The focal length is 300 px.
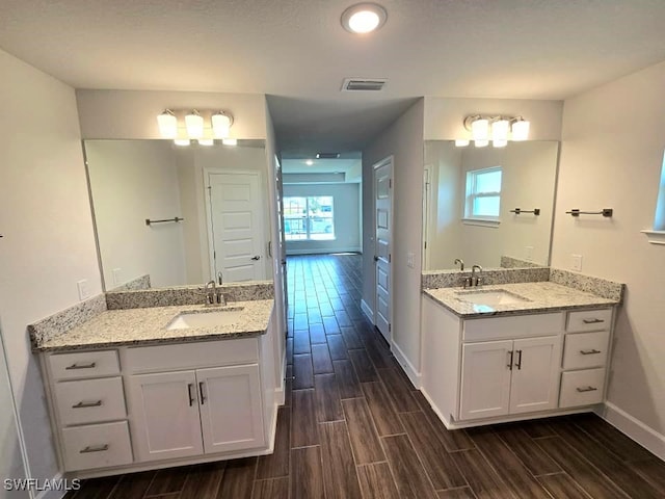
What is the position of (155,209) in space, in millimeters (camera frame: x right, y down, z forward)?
(-1357, -306, 2307)

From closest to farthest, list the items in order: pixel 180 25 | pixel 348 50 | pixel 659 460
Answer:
1. pixel 180 25
2. pixel 348 50
3. pixel 659 460

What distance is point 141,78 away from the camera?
1855 millimetres

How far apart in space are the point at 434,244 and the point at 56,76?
280 cm

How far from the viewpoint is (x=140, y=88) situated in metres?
2.02

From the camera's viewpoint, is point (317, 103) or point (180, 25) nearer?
point (180, 25)

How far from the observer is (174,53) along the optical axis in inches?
61.3

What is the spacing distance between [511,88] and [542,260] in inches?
57.0

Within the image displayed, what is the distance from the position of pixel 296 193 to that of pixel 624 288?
847cm

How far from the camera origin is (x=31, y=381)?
5.26ft

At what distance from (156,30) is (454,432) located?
2912 mm

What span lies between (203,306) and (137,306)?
48 centimetres

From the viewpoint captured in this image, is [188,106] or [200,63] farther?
[188,106]

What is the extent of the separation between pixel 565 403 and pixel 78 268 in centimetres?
348

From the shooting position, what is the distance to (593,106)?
2.21m

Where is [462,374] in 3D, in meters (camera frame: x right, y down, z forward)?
(0.88, 0.85, 2.03)

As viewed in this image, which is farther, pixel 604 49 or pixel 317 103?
pixel 317 103

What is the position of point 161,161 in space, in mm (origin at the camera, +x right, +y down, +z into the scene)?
(-1266, -650, 2230)

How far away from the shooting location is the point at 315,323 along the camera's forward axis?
415 cm

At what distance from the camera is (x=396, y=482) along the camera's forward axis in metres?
1.75

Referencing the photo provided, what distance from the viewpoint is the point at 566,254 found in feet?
8.16

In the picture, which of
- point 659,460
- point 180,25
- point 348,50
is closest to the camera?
point 180,25

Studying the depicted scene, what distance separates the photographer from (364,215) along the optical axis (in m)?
4.43
